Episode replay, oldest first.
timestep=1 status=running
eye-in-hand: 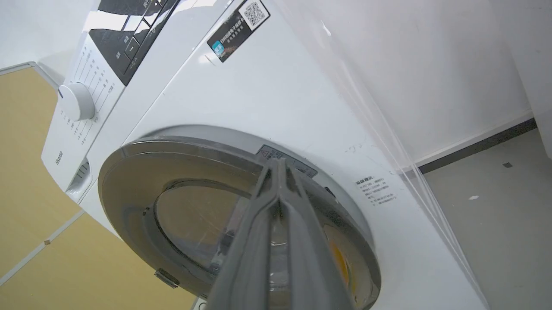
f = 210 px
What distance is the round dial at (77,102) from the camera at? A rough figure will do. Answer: 30 cm, roughly.
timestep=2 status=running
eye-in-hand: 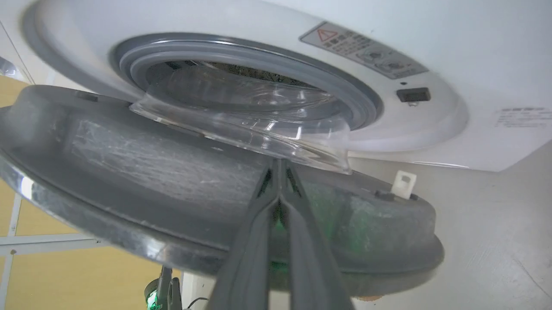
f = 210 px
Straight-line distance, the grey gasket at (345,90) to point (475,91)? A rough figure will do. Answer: Roughly 8 cm in a straight line.
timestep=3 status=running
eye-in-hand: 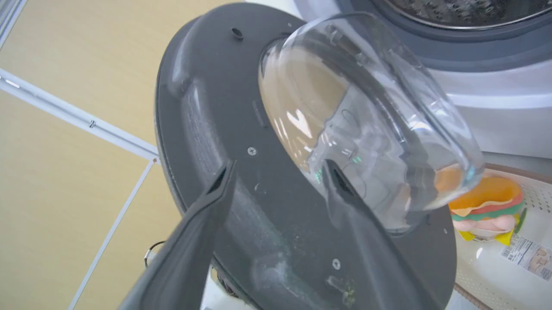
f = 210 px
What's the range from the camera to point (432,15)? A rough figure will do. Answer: Roughly 34 cm.
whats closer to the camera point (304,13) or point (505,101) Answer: Point (505,101) is in front.
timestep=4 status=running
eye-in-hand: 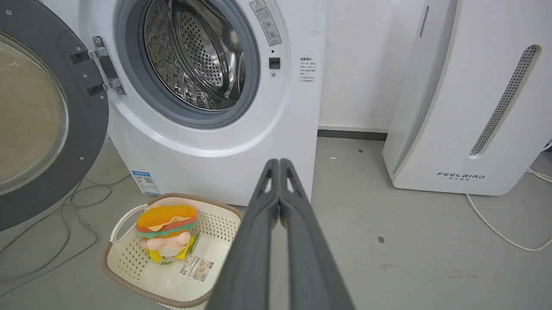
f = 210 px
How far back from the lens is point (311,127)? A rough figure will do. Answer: It's roughly 48 cm from the lens.
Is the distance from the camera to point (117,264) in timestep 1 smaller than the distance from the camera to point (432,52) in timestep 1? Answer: Nope.
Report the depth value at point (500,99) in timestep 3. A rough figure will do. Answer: About 31 cm from the camera.
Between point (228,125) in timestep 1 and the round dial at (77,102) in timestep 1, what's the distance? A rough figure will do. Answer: Estimated: 24 cm.
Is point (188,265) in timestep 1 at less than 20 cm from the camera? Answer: Nope.
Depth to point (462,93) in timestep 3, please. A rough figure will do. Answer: The camera is 36 cm from point (462,93) in timestep 3.
